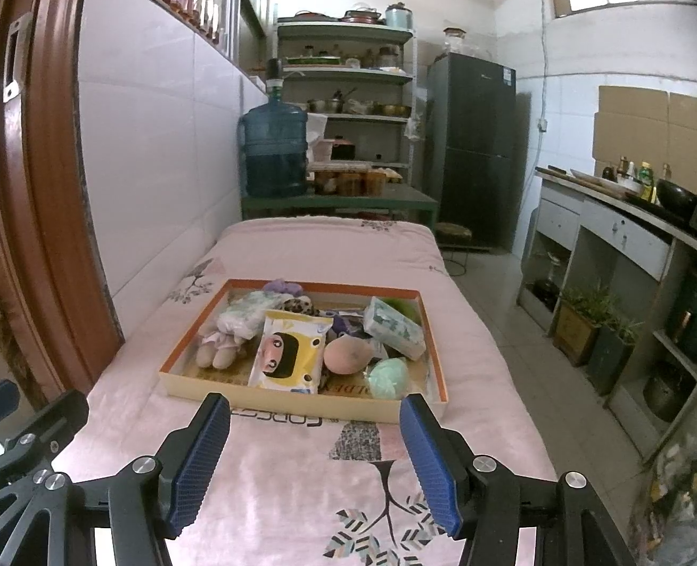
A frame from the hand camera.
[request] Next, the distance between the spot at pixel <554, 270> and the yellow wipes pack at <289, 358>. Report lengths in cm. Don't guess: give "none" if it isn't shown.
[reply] 163.2cm
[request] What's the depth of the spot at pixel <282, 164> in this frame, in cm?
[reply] 128.7cm
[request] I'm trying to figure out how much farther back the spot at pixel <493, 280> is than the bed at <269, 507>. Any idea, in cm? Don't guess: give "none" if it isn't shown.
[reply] 180.3cm
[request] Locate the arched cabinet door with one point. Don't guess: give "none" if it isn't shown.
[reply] none
